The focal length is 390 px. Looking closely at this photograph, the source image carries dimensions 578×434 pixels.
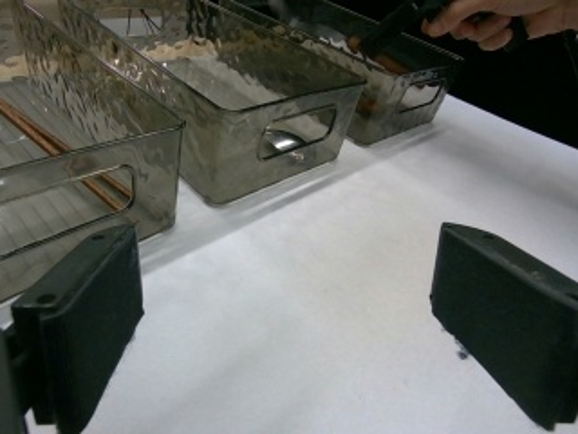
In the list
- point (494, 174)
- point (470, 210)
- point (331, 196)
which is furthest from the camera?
point (494, 174)

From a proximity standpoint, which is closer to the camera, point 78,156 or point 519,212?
point 78,156

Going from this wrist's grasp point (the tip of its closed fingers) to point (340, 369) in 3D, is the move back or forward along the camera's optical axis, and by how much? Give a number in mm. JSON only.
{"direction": "forward", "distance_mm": 92}

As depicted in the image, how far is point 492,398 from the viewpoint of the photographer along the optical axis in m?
0.215

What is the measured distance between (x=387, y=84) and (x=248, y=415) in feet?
1.006

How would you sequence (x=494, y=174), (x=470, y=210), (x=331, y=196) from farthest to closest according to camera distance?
1. (x=494, y=174)
2. (x=470, y=210)
3. (x=331, y=196)

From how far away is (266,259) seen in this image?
0.834 ft

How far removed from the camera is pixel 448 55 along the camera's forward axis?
0.452 meters

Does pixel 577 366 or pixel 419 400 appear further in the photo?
pixel 419 400

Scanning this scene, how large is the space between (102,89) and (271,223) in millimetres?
152

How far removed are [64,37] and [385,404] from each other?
32.0 centimetres

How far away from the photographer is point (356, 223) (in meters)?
0.305

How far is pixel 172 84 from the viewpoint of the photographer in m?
0.257

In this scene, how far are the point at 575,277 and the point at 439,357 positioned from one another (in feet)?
0.537

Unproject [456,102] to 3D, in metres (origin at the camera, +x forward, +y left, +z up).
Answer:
(0.575, -0.235, 0.163)

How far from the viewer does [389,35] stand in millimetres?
411

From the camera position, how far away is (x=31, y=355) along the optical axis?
61 mm

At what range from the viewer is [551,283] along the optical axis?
0.239 ft

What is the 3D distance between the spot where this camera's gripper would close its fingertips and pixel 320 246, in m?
0.163

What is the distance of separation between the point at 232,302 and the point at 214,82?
1.019ft

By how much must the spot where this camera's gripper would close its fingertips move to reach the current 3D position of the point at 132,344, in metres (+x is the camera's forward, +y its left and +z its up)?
(0.074, 0.077, -0.056)

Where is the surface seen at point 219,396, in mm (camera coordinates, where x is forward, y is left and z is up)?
(180, 33, -84)

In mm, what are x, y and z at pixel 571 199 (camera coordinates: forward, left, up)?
(418, -284, 17)

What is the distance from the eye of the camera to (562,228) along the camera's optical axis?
36.9cm

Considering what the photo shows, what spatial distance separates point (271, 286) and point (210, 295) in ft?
0.125

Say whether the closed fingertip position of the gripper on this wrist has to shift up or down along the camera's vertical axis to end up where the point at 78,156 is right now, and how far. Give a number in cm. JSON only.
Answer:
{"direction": "up", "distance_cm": 3.5}
